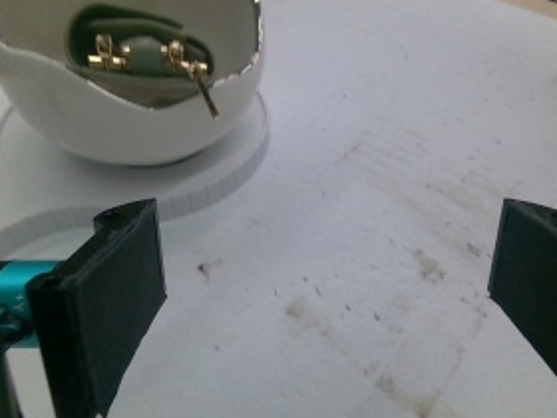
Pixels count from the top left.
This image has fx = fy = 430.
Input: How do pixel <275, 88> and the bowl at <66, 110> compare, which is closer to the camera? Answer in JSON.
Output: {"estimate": "bowl at <66, 110>"}
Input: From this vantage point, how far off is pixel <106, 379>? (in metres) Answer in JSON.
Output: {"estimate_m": 0.076}
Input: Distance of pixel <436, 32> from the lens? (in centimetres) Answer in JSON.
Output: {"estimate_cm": 43.5}
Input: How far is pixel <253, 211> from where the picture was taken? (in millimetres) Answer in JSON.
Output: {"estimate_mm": 245}
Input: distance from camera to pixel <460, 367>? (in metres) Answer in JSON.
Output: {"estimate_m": 0.185}
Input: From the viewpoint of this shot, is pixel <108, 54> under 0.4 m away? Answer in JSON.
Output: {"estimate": true}
